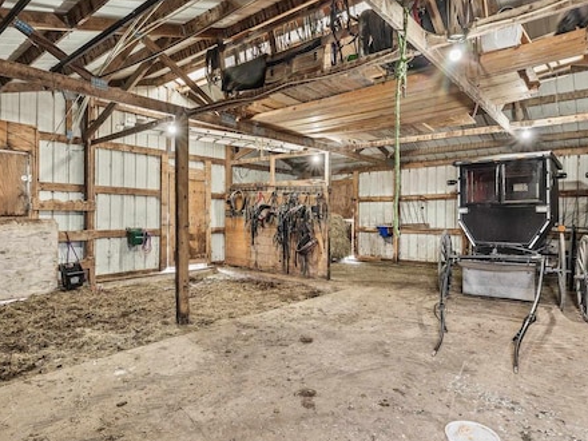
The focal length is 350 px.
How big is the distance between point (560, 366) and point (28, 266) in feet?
22.1

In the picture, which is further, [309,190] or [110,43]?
[309,190]

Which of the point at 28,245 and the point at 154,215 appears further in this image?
the point at 154,215

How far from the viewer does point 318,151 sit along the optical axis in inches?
249

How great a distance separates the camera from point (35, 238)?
569cm

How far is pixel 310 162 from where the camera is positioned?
35.9 feet

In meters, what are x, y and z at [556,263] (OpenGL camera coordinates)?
(5.38, -0.88, -6.91)

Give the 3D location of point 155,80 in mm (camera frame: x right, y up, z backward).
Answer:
(-2492, 2557, -6606)

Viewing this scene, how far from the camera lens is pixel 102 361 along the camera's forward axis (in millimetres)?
3091

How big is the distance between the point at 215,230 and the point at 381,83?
6312 millimetres

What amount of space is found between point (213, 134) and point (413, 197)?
5335mm

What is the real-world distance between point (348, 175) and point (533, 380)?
8754mm

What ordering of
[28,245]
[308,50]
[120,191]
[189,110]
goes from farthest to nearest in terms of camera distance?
[120,191]
[28,245]
[189,110]
[308,50]

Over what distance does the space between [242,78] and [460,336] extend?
342 centimetres

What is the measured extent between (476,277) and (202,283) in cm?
458

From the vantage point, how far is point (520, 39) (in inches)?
104

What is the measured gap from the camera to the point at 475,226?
17.9 feet

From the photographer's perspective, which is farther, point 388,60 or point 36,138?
point 36,138

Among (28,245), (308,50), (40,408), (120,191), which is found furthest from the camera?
(120,191)

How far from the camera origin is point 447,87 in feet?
11.2

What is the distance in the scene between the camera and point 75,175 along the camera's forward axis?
654cm

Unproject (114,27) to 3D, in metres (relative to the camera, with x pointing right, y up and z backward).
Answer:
(-1.49, 1.62, -3.05)

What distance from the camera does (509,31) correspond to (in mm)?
2605
